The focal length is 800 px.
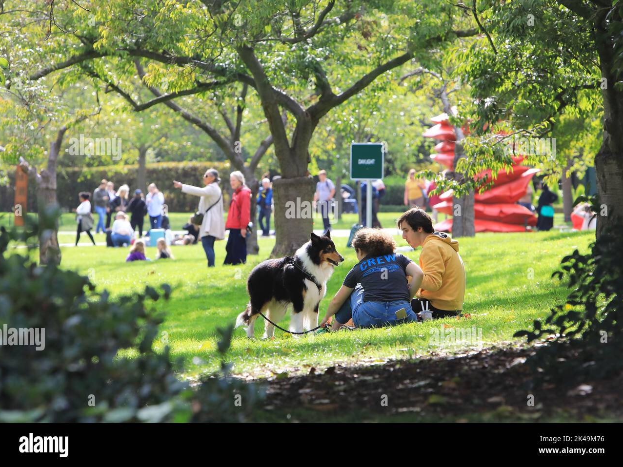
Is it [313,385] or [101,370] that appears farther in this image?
[313,385]

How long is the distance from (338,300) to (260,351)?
1.56 metres

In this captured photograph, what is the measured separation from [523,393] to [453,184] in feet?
24.3

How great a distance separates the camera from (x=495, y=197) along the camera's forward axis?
1030 inches

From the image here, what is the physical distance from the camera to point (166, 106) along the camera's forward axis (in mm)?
22751

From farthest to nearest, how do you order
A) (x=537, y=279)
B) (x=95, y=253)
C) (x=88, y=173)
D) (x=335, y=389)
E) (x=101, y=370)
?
1. (x=88, y=173)
2. (x=95, y=253)
3. (x=537, y=279)
4. (x=335, y=389)
5. (x=101, y=370)

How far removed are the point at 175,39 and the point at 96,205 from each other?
62.3ft

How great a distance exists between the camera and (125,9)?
12767mm

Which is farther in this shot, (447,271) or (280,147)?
(280,147)

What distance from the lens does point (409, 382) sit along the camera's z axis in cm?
516

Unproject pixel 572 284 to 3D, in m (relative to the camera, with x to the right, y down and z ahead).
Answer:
(1.74, 0.34, 5.35)

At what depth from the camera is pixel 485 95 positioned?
1041cm

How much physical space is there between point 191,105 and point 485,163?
16166 millimetres

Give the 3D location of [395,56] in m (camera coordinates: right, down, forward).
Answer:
(1.78, -3.73, 16.94)

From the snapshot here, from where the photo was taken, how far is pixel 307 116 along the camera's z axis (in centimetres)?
1584

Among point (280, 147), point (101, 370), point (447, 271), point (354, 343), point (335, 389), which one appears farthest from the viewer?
point (280, 147)

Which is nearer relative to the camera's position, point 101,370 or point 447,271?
point 101,370

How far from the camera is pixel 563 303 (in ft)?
30.1

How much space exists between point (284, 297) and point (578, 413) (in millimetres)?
5309

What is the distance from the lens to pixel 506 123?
12.0 m

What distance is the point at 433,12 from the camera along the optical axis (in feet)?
45.0

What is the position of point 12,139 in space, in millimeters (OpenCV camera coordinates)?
(-6240, -1970, 16768)

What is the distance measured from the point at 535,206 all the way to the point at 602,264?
2943 centimetres
